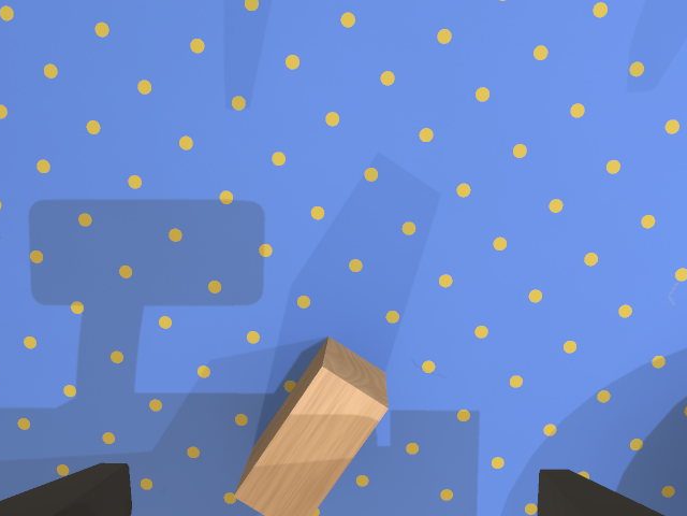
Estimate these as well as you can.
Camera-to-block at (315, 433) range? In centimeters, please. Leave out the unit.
14.8
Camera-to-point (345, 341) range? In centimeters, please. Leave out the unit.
17.0
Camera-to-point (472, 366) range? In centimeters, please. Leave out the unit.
17.0
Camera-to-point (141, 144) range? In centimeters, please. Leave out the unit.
16.3
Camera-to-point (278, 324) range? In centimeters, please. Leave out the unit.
17.0
